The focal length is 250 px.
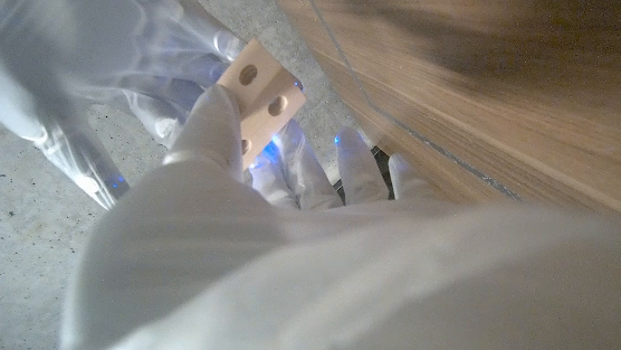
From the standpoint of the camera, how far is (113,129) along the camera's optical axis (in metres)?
0.585

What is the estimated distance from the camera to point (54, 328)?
78.9cm

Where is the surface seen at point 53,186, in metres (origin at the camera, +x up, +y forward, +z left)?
(-0.025, 0.596, 0.583)

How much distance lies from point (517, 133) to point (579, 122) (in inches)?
1.93

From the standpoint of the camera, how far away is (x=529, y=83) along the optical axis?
14.9cm

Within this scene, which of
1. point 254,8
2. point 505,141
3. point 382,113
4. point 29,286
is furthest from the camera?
point 29,286

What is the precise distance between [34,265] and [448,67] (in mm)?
994

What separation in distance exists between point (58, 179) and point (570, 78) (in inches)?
33.29

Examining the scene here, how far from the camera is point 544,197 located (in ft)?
0.695

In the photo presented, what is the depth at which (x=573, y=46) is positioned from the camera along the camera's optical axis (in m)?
0.115

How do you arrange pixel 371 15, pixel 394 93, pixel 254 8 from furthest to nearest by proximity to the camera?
1. pixel 254 8
2. pixel 394 93
3. pixel 371 15

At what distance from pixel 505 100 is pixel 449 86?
5.4 centimetres

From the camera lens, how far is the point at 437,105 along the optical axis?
26.5 centimetres

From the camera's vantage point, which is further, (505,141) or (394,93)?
(394,93)

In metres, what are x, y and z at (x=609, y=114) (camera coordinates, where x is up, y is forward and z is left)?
(0.028, 0.121, -0.151)

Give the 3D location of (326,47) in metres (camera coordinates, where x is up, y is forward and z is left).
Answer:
(0.214, 0.472, -0.031)

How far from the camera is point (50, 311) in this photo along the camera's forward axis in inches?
29.73

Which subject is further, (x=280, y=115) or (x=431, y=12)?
(x=431, y=12)

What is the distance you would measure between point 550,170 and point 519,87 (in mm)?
74

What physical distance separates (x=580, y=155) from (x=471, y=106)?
0.267ft

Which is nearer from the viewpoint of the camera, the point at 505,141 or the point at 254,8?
the point at 505,141

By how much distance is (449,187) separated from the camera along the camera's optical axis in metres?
0.431

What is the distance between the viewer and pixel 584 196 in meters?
0.171
